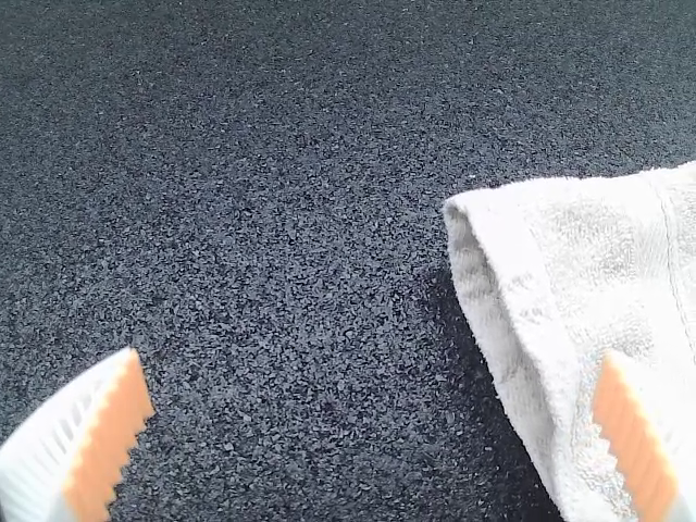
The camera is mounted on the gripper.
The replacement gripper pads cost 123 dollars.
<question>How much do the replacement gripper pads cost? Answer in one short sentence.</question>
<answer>They cost 123 dollars.</answer>
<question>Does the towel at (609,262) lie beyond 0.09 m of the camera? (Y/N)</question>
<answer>Y</answer>
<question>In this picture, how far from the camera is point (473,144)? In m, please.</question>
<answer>0.24 m</answer>
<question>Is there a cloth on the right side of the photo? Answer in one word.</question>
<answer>Yes</answer>
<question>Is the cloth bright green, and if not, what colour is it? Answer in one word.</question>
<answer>White</answer>
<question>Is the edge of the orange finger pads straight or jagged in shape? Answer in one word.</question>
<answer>Jagged</answer>
